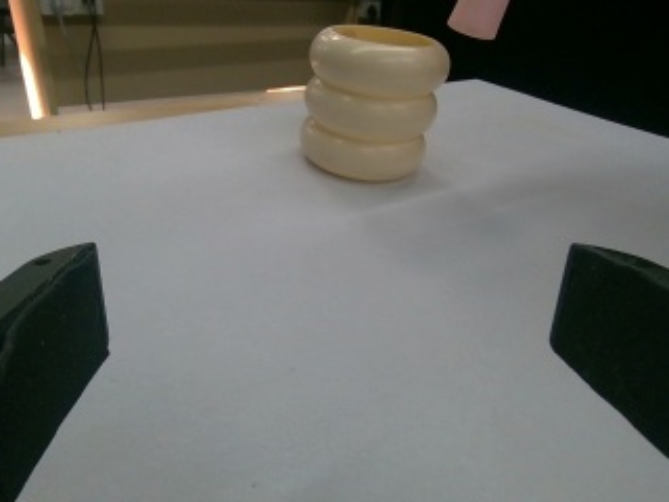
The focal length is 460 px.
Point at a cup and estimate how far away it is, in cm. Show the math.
Location: (375, 101)
Edges: (304, 95), (436, 112)
Span in pixels = sqrt((436 - 304)^2 + (112 - 95)^2) = 133 px
Actual span: about 10.0 cm
Distance from the camera = focal length * actual span / span in pixels = 460 * 10.0 / 133 = 34.6 cm
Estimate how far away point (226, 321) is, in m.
0.217
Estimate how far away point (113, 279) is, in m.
0.234
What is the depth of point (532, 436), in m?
0.180
